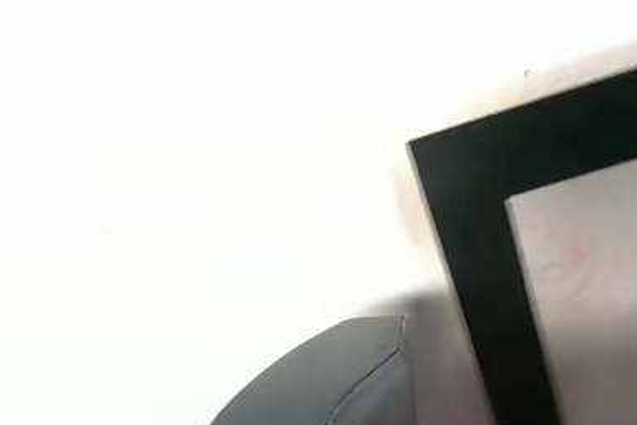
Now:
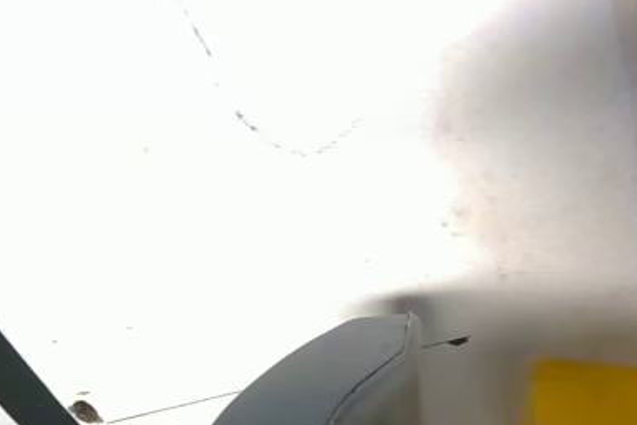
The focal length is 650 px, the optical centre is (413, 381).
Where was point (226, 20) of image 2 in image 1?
[187, 340]
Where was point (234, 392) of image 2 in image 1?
out of view
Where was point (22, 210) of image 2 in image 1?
out of view
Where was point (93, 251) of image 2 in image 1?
out of view
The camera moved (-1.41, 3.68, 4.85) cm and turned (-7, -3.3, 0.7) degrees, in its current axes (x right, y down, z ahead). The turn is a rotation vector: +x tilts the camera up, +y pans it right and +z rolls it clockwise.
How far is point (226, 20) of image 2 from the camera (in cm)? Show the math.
In image 1: (187, 340)
Lens distortion: small
Without the rotation = (187, 340) rotated by (7, 3.3, -0.7) degrees = (224, 263)
Parallax in y = 263 - 20 = 243 px
Pixels from centre = 263 - 381 = -118 px
Depth = (focal length * move down - pixels from centre * move ahead) / parallax = (650 * 3.68 - (-118) * 4.85) / 243 = (2392 - (-572.3)) / 243 = 2964.3 / 243 = 12.2 cm
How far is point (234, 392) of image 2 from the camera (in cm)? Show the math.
In image 1: out of view, so can't triangulate
Depth ~ 17.2 cm
